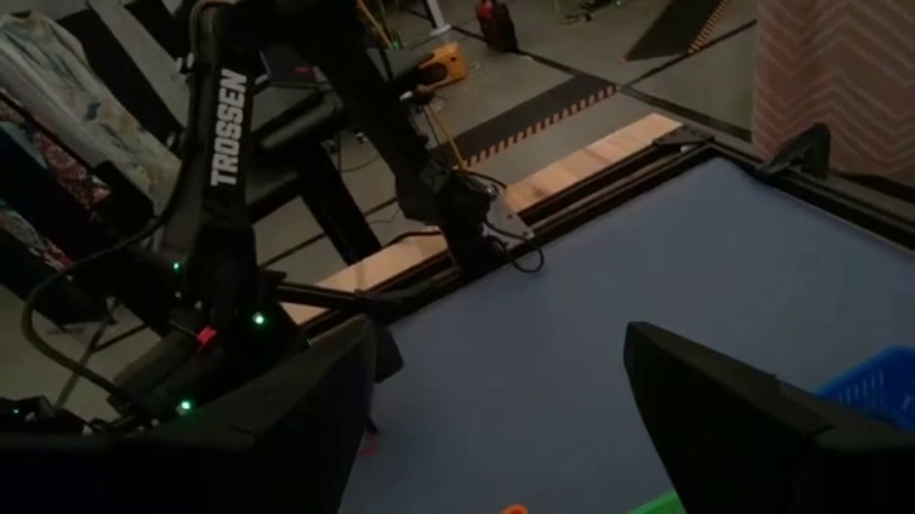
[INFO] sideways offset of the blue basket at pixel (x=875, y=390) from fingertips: right by 0.290m
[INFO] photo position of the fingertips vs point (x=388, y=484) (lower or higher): higher
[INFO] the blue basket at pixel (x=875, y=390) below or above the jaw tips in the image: below
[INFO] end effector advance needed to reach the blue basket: 0.188m
